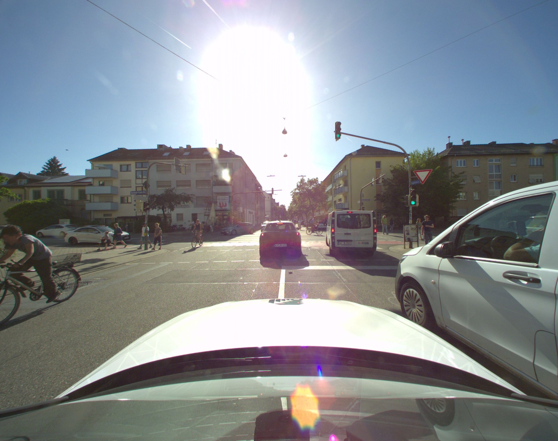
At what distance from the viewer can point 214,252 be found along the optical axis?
1059 cm

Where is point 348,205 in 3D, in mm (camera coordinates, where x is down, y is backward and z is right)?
(-2297, -35632, 11186)

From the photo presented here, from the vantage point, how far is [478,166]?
114 ft

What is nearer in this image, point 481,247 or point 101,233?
point 481,247

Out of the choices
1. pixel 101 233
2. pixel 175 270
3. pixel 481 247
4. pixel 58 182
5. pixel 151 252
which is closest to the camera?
pixel 481 247

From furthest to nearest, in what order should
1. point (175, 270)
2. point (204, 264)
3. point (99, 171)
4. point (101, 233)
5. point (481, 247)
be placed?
1. point (99, 171)
2. point (101, 233)
3. point (204, 264)
4. point (175, 270)
5. point (481, 247)

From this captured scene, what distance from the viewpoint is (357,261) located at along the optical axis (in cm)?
764

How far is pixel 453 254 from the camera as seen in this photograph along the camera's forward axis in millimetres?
2264

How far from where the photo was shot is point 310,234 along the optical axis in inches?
861

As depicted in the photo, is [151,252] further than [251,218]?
No

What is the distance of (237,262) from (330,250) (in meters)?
4.03

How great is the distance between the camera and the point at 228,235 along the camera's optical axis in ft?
73.6

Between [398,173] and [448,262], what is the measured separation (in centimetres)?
3047

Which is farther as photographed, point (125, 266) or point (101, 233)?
point (101, 233)

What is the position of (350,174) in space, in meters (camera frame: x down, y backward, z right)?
(-7.50, -35.24, 11.45)

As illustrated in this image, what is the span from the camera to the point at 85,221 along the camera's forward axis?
33669mm

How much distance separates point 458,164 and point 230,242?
40161 mm

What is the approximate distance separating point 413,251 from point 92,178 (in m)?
48.1

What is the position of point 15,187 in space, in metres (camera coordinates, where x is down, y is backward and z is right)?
(-5.38, -35.95, -46.03)

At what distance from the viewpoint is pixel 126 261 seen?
28.7 feet

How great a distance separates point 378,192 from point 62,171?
102422 mm

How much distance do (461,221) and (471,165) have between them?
147 feet

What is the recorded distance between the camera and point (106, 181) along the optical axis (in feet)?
119
